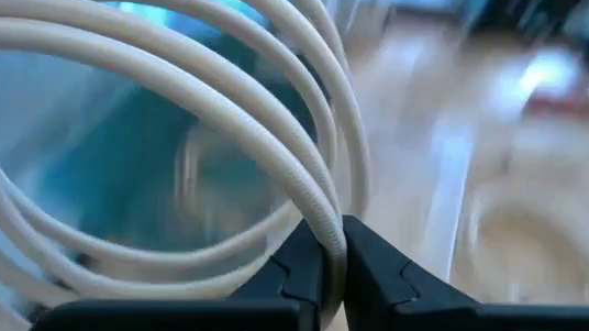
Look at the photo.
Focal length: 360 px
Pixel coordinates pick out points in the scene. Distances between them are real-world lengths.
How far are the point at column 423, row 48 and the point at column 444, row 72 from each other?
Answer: 2.6 inches
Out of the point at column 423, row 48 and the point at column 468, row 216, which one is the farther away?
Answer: The point at column 423, row 48
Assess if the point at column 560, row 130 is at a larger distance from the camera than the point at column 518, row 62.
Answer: No
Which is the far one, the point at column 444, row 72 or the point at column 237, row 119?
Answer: The point at column 444, row 72
